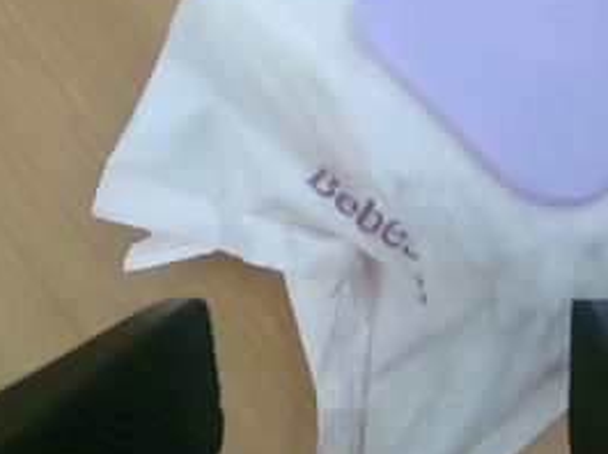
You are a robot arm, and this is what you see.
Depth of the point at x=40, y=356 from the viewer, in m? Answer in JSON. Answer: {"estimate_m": 0.236}
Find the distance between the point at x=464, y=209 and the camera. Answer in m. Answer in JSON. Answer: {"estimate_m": 0.169}
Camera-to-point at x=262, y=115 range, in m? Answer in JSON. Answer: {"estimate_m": 0.195}
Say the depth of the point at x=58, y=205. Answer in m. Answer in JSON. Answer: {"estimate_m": 0.251}
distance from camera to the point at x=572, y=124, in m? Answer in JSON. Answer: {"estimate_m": 0.168}
